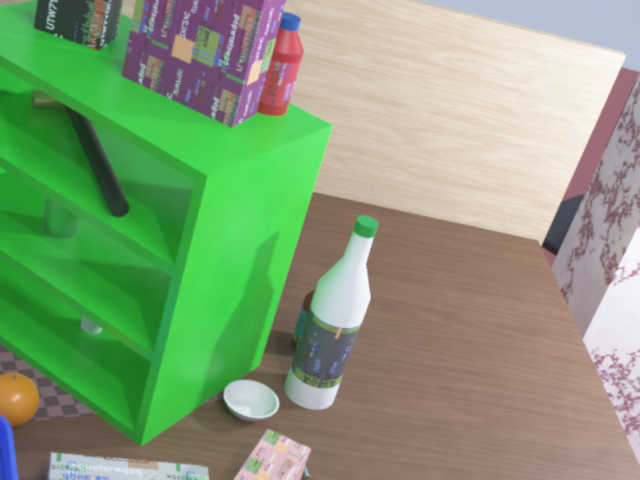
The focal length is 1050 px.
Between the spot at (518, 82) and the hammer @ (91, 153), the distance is 0.95 m.
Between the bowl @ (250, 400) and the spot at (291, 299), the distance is 0.29 m.
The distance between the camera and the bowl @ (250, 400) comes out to 1.49 m.
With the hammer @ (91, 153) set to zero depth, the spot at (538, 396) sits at 0.34 m.
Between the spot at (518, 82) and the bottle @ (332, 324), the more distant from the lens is the spot at (518, 82).
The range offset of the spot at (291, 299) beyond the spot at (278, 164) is 0.45 m.
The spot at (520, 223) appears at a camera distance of 2.17 m.
